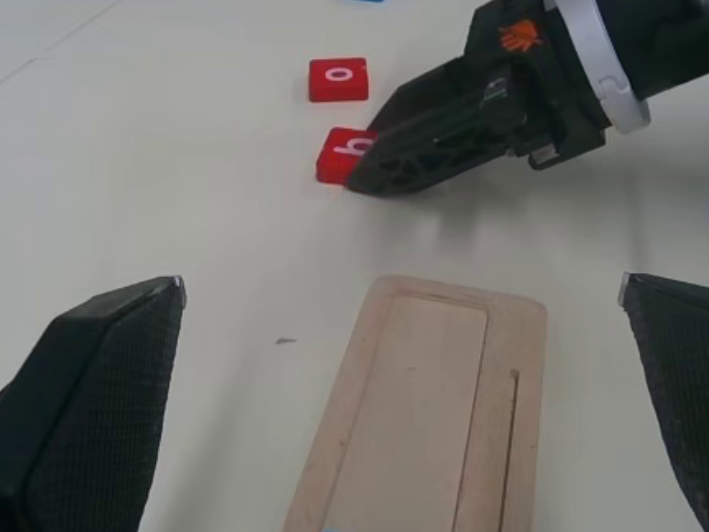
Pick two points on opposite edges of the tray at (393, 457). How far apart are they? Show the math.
True size ≈ 6.0 cm
Opposite edges: (311, 452), (534, 468)
Size in pixels = √((534 - 311)² + (468 - 452)²) = 224 px
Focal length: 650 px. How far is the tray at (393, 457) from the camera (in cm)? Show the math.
Distance from the camera = focal length · true size / size in pixels = 650 · 6.0 / 224 = 17.4 cm
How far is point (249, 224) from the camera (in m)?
0.260
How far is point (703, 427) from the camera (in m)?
0.082
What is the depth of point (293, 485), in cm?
17.6
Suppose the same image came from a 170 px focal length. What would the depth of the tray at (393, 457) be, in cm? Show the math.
Distance from the camera = focal length · true size / size in pixels = 170 · 6.0 / 224 = 4.6 cm
